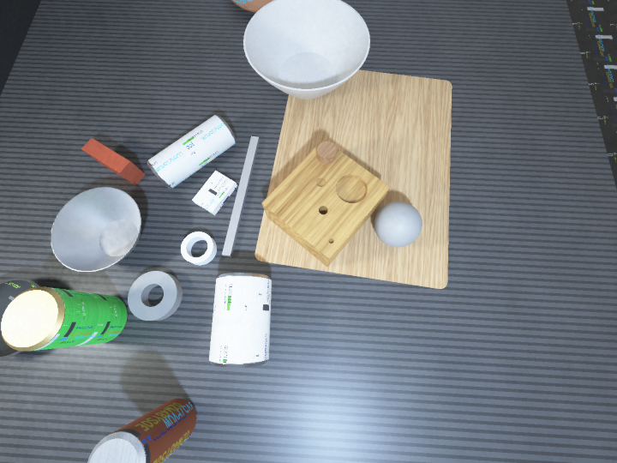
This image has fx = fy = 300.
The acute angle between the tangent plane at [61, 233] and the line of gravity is 28 degrees.
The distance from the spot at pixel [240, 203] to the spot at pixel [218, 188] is 4 cm.
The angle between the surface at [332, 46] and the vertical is 36 degrees.
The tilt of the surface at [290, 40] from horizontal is 54 degrees.
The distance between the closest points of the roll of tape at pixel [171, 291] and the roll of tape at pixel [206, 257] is 3 cm.
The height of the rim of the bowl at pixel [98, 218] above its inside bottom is 5 cm.
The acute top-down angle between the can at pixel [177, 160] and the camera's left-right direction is 41 degrees.
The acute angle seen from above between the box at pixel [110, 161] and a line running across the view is 32 degrees.
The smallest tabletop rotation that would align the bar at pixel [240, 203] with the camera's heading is 10 degrees.
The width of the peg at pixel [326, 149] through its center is 3 cm.
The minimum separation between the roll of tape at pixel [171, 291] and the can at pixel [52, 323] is 1 cm.
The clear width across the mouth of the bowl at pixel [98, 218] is 12 cm.
